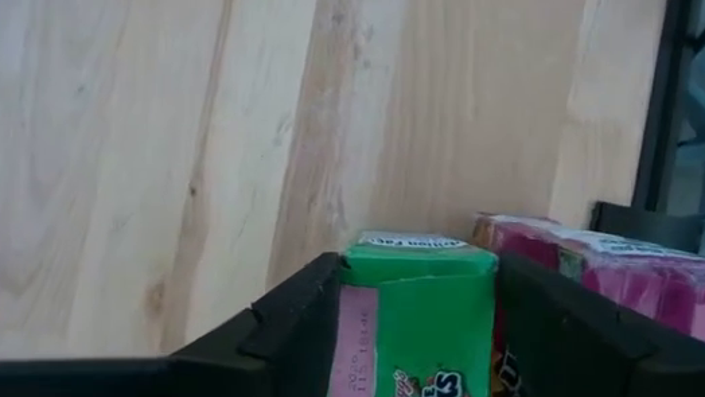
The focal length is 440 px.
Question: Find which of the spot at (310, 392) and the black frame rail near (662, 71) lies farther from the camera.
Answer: black frame rail near (662, 71)

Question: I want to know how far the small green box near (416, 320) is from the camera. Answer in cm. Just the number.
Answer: 10.4

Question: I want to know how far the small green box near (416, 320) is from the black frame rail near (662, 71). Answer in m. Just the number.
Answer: 0.220

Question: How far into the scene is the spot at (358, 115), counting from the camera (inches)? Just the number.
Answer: 8.9

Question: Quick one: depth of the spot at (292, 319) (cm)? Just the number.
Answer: 7.1

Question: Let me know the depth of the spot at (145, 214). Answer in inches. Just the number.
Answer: 8.9

